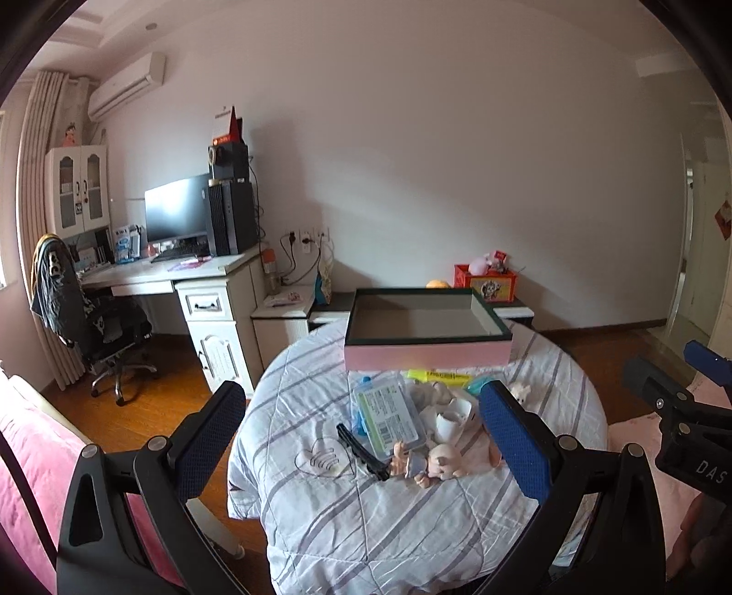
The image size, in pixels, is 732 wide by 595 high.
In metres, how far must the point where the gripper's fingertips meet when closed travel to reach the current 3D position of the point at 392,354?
0.302

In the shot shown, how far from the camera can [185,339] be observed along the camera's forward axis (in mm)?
1870

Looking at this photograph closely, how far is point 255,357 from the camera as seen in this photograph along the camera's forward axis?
1.351 m

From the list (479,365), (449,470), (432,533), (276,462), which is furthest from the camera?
(479,365)

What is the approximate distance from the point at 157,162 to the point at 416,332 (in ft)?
6.460

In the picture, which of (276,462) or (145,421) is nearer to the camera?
(276,462)

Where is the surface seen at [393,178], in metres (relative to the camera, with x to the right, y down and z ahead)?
(0.178, -0.666, 1.414)

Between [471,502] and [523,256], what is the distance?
65.71 inches

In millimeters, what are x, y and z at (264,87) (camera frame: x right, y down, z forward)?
(-558, -1252, 1223)

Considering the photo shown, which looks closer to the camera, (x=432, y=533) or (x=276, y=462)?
(x=432, y=533)

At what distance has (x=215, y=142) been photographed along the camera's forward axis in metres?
1.118

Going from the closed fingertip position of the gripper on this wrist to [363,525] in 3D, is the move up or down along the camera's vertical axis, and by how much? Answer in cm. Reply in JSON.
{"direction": "down", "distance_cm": 17.0}

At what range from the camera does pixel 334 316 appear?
1339 mm

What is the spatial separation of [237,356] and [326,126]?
128.1cm

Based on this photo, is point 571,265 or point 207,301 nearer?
point 207,301

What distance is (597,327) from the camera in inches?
66.23

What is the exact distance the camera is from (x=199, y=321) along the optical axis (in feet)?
3.799

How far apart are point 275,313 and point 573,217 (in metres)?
1.922

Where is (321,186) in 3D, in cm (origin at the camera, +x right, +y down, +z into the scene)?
(-21.1, -62.7, 143.8)

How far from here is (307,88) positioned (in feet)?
4.048

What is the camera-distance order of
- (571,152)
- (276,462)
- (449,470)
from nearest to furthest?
(449,470) → (276,462) → (571,152)

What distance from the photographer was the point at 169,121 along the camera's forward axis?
4.150 ft

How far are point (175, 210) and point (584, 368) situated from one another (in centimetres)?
271.1

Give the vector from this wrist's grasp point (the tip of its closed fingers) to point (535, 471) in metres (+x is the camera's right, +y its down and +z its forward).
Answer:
(0.051, 0.015, -0.071)

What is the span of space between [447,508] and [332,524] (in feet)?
0.361

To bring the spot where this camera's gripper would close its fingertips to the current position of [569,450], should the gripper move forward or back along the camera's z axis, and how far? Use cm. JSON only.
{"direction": "back", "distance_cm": 7.3}

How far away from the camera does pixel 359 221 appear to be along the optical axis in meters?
1.502
